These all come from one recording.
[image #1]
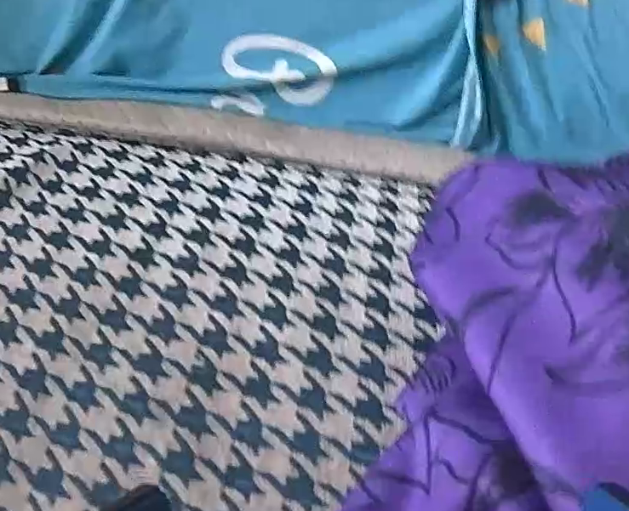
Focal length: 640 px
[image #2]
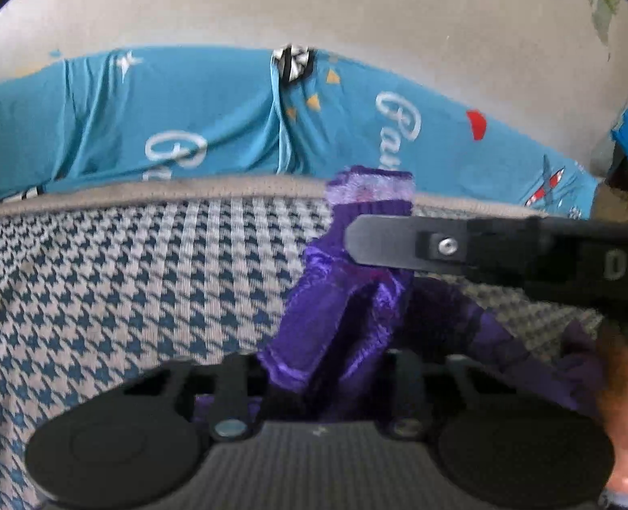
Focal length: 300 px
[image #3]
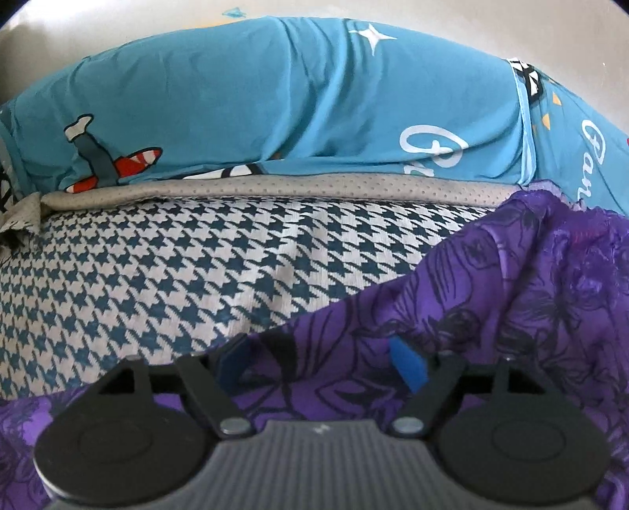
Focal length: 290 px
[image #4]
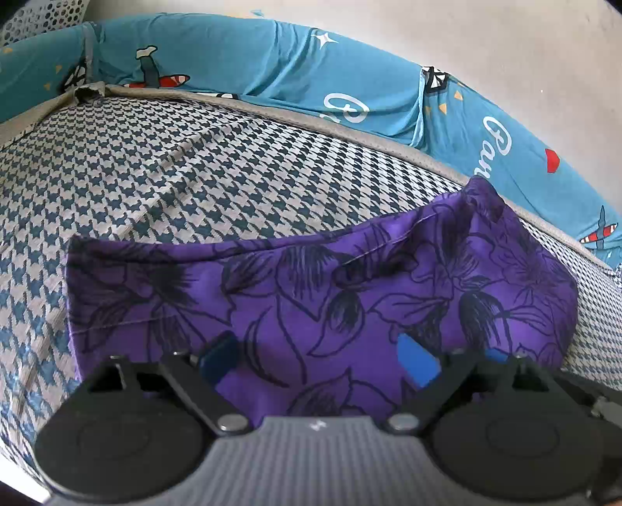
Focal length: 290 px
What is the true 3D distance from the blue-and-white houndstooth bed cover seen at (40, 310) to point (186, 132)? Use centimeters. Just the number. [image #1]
16.5
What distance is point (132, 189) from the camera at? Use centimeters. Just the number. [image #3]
24.1
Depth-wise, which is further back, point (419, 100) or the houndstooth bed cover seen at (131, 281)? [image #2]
point (419, 100)
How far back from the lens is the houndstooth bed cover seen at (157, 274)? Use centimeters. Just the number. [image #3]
18.8
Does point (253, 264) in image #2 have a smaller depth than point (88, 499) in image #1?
no
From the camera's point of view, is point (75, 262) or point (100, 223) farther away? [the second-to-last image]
point (100, 223)
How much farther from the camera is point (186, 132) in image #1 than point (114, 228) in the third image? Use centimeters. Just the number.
18.5
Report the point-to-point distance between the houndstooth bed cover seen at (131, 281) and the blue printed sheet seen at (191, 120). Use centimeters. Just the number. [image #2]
19.9
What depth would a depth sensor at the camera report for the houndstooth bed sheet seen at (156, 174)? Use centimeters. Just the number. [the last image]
25.1
